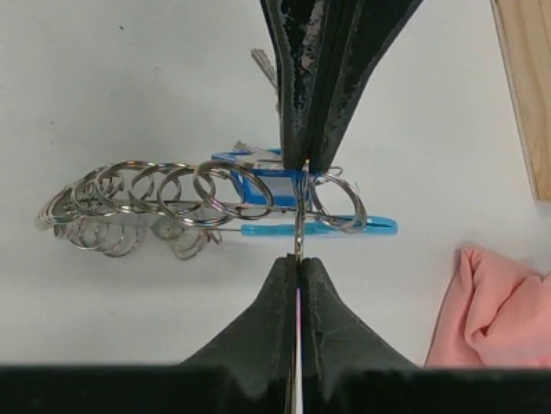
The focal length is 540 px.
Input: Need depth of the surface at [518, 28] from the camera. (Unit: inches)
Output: ~16.5 in
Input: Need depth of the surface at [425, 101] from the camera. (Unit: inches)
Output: ~15.7 in
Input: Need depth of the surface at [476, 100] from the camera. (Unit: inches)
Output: ~17.0 in
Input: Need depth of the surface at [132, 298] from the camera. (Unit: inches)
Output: ~11.6 in
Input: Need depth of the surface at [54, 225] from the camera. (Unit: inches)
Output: ~10.4 in
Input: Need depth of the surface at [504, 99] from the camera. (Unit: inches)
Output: ~17.8 in
